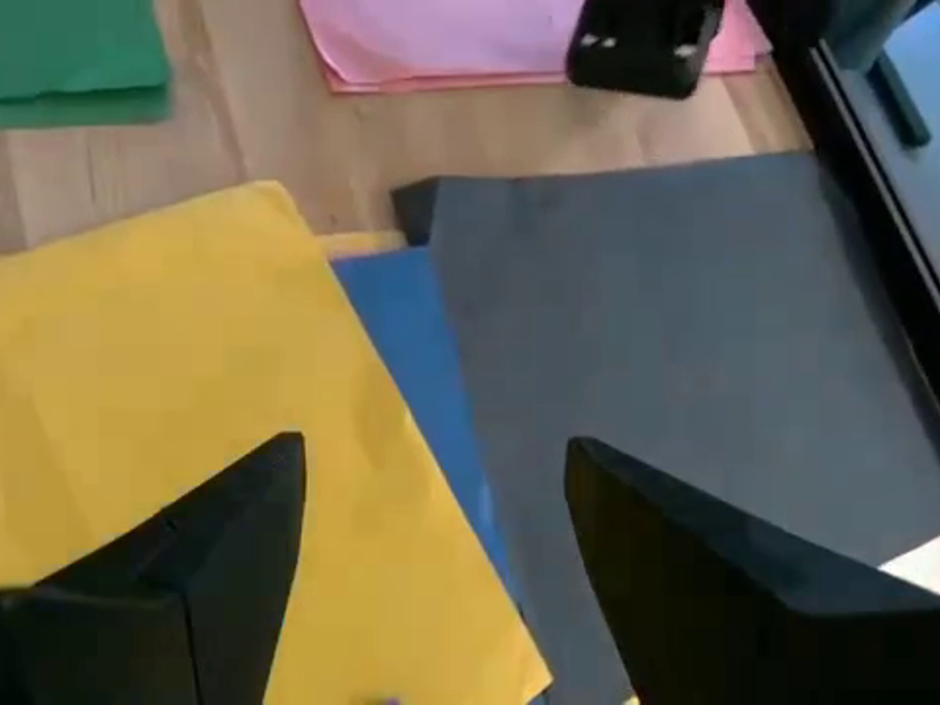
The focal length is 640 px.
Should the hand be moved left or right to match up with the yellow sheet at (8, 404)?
Left
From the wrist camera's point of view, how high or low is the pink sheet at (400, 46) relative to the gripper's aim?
Up by 89 mm
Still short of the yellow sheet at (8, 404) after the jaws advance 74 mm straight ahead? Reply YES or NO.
YES
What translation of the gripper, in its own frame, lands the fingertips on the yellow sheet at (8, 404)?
Left by 137 mm, down by 35 mm, forward by 98 mm
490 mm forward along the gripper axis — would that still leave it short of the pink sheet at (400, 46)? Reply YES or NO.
NO
